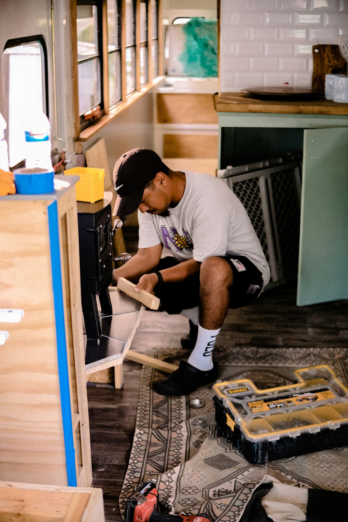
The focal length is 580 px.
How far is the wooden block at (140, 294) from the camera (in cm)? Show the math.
Edge pixels: (117, 282), (159, 306)
True size: about 20.2 cm
Size in the image = sqrt((159 - 117)^2 + (306 - 282)^2) = 48 px
Depth = focal length * true size / size in the image = 580 * 20.2 / 48 = 244.1 cm
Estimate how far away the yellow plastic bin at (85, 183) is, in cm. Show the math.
Edge pixels: (63, 174), (104, 174)
True size: about 13.6 cm
Size in the image = 104 - 63 = 41 px
Depth = focal length * true size / size in the image = 580 * 13.6 / 41 = 192.4 cm
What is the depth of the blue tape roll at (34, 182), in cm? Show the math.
Edge pixels: (14, 181), (53, 180)
True size: about 9.5 cm
Size in the image = sqrt((53 - 14)^2 + (181 - 180)^2) = 39 px
Depth = focal length * true size / size in the image = 580 * 9.5 / 39 = 141.3 cm
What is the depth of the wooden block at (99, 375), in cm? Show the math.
Edge pixels: (87, 379), (114, 379)
True size: about 12.5 cm
Size in the image = 114 - 87 = 27 px
Depth = focal length * true size / size in the image = 580 * 12.5 / 27 = 268.5 cm
